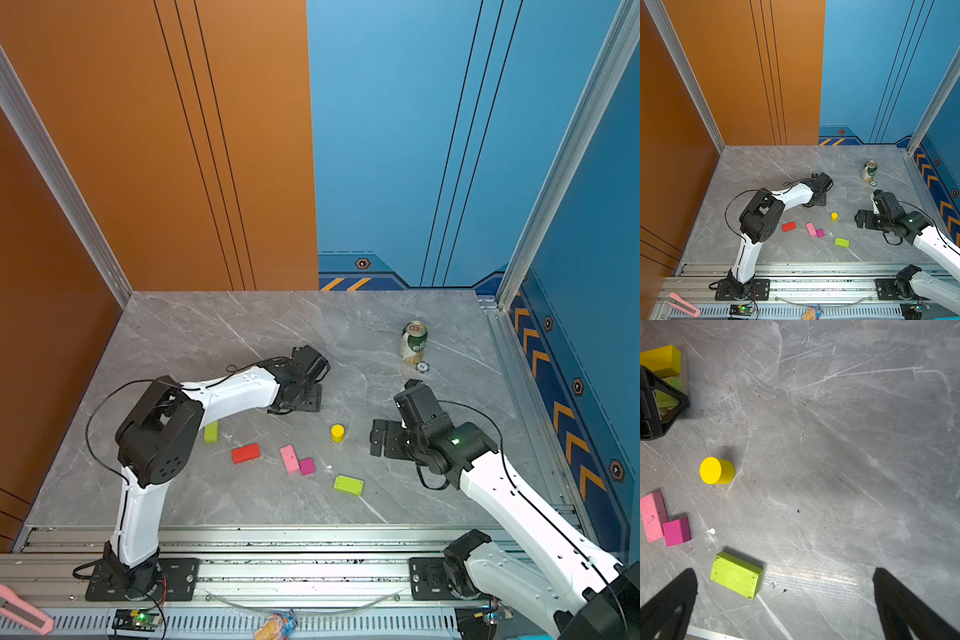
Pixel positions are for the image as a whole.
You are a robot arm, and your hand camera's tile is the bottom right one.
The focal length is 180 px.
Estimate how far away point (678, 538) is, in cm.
23.8
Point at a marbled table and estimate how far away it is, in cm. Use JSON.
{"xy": [894, 458], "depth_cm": 18.8}
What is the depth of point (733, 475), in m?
0.234
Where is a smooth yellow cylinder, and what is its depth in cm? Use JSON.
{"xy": [717, 471], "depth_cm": 20.8}
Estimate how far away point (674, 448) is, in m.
0.264
